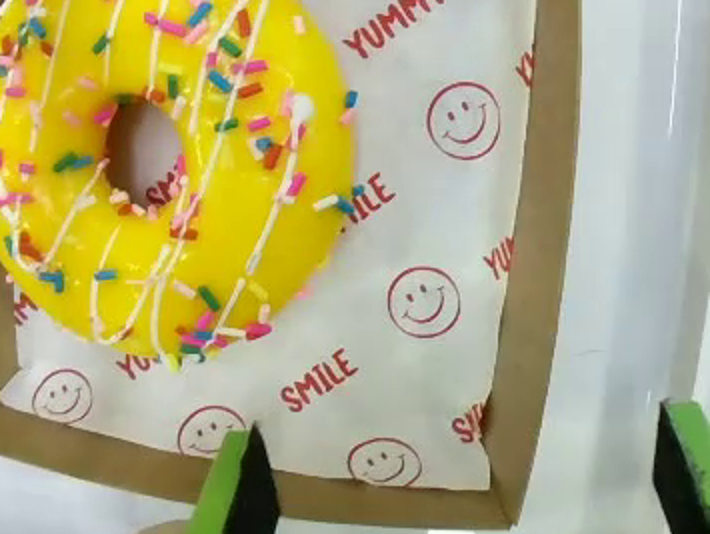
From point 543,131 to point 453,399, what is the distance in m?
0.067

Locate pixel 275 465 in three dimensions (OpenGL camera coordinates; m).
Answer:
(-0.021, -0.049, -0.176)

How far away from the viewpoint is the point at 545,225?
0.148m

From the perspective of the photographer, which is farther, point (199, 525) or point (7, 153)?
point (7, 153)

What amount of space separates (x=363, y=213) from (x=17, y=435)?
10.7cm

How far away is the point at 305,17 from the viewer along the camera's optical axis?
0.138 m

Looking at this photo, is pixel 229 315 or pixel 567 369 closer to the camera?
pixel 229 315

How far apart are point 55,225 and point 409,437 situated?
95 mm

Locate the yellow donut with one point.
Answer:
(157, 135)

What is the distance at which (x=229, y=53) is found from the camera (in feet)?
0.435

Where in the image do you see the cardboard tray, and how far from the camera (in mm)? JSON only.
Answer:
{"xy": [537, 185], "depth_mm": 151}

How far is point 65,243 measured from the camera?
0.489ft

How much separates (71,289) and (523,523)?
0.418 ft

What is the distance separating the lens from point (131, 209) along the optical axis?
153 millimetres

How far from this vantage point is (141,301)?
5.84 inches

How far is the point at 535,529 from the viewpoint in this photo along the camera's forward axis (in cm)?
18.2

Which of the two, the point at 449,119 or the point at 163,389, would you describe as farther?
the point at 163,389

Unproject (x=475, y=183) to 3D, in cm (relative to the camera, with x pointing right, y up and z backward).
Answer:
(2.7, 1.9, -16.4)

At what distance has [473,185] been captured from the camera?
0.540ft
